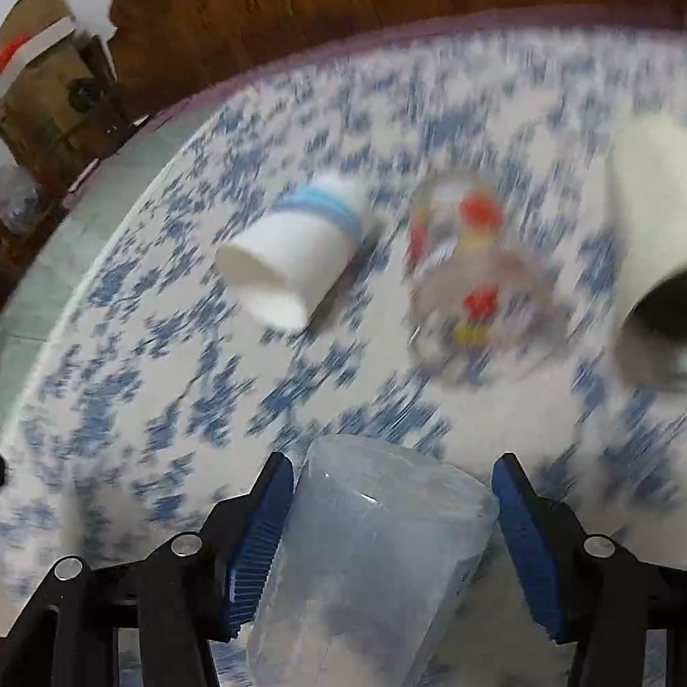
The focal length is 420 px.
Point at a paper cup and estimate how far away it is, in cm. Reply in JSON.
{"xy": [282, 265], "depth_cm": 20.7}
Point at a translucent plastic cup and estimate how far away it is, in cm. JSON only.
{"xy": [388, 529], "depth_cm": 9.7}
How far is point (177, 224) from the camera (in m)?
0.393
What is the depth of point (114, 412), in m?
0.272
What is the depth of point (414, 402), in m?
0.206
